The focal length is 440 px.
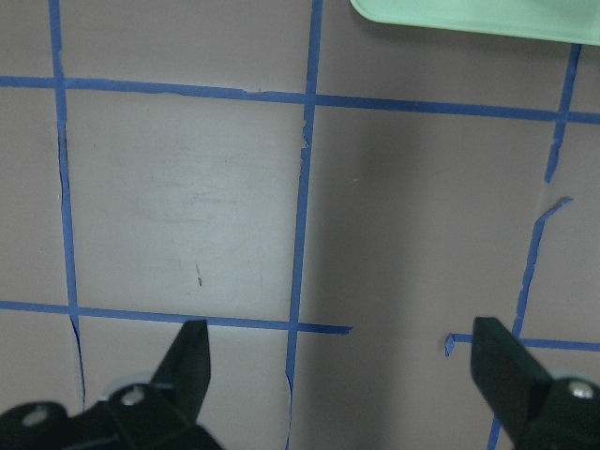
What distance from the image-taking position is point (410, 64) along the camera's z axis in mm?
402

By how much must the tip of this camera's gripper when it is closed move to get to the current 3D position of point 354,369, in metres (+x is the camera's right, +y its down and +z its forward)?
(0.041, 0.123, 0.326)

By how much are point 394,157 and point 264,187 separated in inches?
5.09

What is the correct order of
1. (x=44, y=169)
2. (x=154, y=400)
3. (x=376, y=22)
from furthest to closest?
(x=44, y=169), (x=376, y=22), (x=154, y=400)

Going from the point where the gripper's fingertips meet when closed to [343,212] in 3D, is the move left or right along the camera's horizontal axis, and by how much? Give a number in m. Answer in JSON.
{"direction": "right", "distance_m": 0.024}

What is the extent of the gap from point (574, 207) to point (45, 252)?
0.540 meters

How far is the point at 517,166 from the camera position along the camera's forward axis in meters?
0.424

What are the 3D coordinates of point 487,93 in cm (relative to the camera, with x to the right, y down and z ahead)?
(16.7, -12.1, 40.7)

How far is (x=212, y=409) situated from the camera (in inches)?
19.79

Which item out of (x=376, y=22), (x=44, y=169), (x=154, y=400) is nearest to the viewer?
(x=154, y=400)

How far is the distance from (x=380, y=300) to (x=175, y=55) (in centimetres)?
31.4

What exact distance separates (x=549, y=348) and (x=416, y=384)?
0.487 ft

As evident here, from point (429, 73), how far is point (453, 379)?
326mm

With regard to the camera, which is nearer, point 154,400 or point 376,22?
point 154,400

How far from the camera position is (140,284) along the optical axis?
46.3cm

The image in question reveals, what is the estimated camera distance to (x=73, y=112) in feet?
1.373

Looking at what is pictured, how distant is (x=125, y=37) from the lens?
0.401m

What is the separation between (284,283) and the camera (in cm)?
46.0

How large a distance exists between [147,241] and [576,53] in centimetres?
44.6

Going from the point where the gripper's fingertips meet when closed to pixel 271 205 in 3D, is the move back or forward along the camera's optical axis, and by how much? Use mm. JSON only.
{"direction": "forward", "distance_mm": 278}

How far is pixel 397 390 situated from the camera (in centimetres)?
49.1

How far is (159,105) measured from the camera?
415mm

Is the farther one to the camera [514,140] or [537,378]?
[514,140]

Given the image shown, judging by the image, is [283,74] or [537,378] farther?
[283,74]

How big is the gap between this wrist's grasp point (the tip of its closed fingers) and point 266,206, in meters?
0.289

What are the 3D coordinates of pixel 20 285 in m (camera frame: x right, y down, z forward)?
(-0.307, 0.066, 0.467)

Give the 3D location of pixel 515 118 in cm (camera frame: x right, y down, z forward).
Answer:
(19.5, -9.9, 41.2)
